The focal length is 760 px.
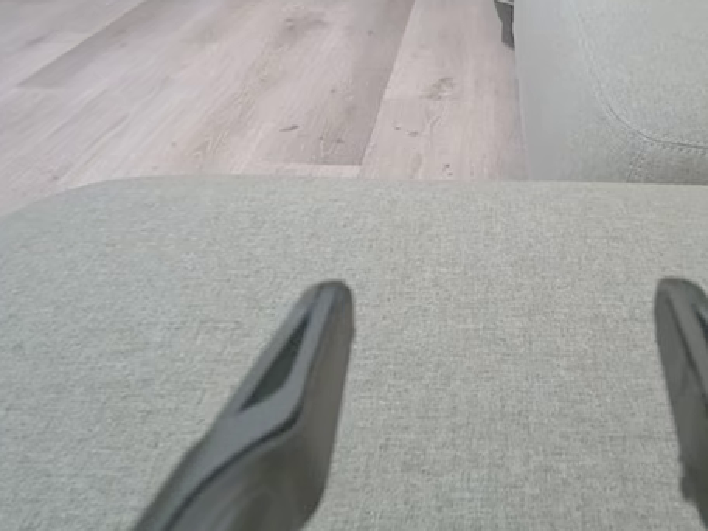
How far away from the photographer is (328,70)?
1671mm

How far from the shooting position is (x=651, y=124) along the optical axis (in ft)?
1.853

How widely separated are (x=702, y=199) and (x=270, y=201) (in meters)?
0.230

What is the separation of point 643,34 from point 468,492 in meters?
0.603

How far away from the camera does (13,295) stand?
35.8 centimetres

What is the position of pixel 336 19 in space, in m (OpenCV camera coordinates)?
(-0.043, -0.641, 2.004)

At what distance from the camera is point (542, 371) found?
10.44 inches

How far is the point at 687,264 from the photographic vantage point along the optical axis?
0.317 metres

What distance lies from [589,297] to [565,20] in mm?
641

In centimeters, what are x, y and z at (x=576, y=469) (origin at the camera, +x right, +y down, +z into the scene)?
(6.8, 6.3, 22.6)

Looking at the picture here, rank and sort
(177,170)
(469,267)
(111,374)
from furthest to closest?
(177,170)
(469,267)
(111,374)

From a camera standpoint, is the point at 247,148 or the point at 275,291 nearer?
the point at 275,291

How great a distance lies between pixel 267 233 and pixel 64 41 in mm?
1717

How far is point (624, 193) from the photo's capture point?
0.396m

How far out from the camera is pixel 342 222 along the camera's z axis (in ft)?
1.252

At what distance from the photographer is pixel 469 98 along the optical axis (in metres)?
1.508

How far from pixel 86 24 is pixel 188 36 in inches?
11.21

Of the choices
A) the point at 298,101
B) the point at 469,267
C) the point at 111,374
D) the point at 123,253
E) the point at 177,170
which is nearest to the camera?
the point at 111,374

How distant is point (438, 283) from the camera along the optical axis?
12.67 inches

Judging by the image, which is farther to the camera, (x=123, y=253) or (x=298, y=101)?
(x=298, y=101)

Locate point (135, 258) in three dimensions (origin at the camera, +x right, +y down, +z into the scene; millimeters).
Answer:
(-97, -3, 372)

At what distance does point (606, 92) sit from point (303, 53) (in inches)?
48.12
